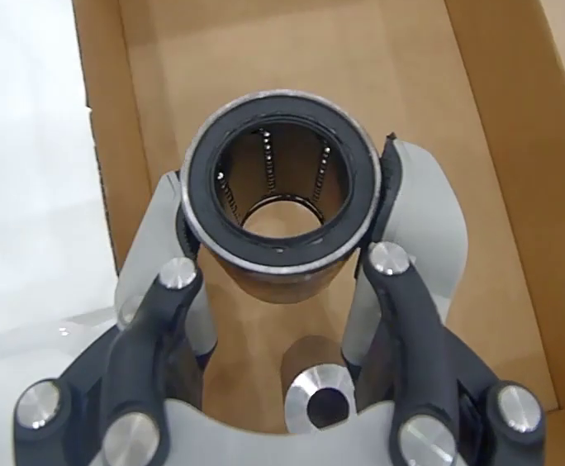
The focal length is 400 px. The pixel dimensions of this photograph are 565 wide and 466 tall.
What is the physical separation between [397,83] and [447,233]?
159mm

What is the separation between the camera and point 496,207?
229 millimetres

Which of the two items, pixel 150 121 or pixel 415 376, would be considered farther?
pixel 150 121

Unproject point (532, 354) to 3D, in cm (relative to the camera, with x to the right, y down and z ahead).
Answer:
(14.4, 7.0, 23.1)

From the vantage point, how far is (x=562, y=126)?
174 millimetres

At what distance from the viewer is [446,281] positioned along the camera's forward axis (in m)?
0.097

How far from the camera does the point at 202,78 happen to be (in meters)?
0.224

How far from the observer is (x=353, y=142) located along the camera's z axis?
0.112 metres

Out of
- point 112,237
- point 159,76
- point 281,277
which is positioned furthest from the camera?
point 159,76

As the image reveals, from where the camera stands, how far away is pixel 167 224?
10.7 cm

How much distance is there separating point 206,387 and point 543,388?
0.191m

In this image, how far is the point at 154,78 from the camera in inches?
8.80

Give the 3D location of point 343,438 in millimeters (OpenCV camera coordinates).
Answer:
(9, 31, 64)

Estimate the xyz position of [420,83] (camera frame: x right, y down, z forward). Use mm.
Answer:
(83, -91, 227)

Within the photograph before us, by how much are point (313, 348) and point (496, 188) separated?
14.2 cm

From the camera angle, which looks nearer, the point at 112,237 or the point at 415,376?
the point at 415,376

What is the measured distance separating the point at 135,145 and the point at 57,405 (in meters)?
0.159

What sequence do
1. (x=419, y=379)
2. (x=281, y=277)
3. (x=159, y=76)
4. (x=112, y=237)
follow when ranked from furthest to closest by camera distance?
1. (x=159, y=76)
2. (x=112, y=237)
3. (x=281, y=277)
4. (x=419, y=379)

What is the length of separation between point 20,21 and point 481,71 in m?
0.281

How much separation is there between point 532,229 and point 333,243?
0.166 meters

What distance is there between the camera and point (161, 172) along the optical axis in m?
0.224

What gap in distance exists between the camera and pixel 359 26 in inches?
8.86
